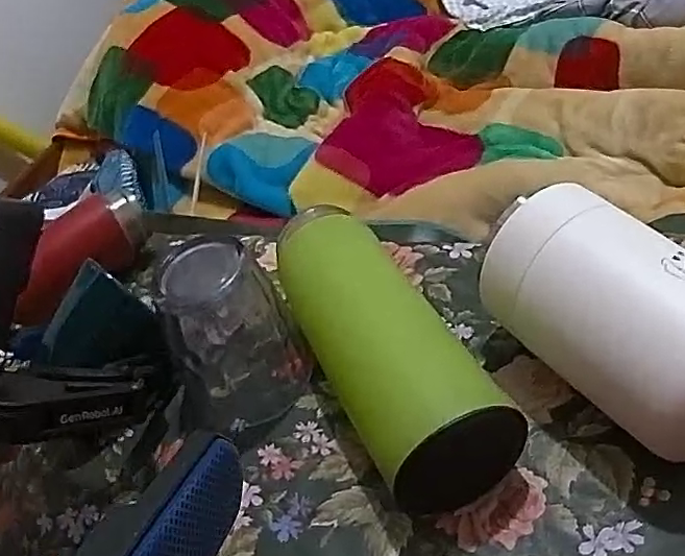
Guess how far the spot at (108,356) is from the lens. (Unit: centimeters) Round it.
35 cm
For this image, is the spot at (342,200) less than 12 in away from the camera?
No
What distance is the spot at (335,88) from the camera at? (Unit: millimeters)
852 mm
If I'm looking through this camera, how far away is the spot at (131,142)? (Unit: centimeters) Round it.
77 cm
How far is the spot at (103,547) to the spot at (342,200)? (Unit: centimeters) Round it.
55 cm
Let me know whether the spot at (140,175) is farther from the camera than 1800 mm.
No
